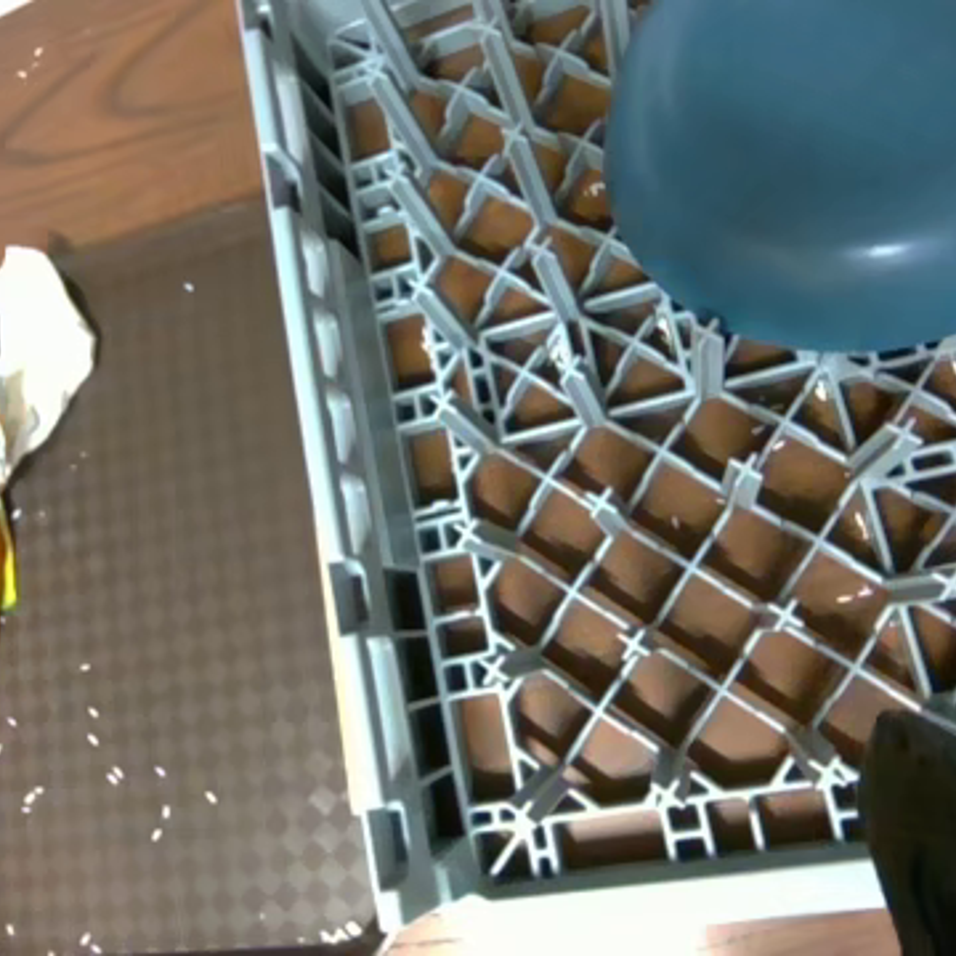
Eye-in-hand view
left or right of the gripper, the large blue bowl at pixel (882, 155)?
Right.
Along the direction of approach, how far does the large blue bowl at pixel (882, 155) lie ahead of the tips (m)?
~0.241 m.
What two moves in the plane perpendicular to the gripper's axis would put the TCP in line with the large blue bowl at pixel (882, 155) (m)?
0.156 m right / 0.049 m up.
